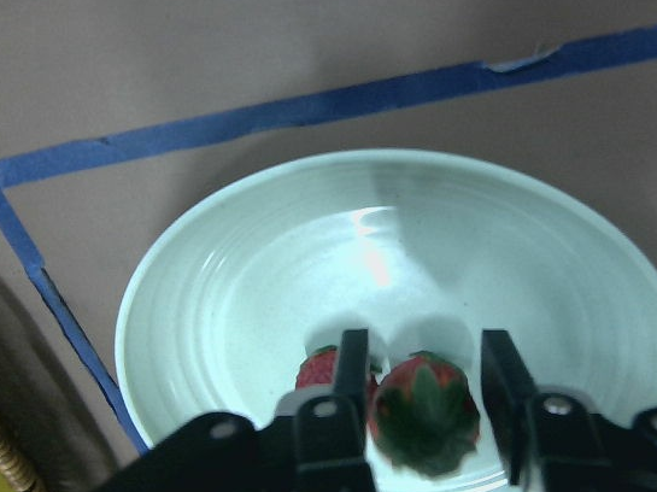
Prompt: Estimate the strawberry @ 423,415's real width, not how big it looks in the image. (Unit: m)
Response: 0.04 m

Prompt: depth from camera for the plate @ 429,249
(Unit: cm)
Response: 18 cm

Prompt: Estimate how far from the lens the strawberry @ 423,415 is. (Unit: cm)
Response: 17 cm

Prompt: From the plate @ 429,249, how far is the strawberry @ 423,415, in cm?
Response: 5 cm

